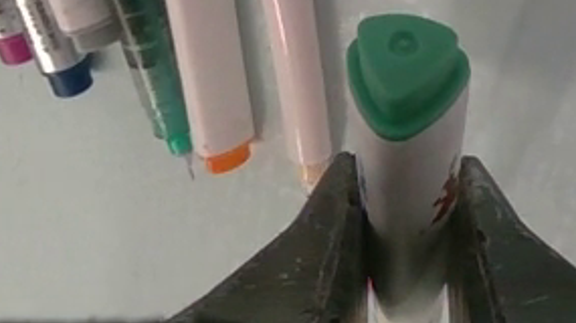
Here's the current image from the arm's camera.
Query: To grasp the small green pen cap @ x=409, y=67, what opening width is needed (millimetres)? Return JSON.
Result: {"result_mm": 14}
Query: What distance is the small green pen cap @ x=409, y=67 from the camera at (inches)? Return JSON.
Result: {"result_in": 3.9}
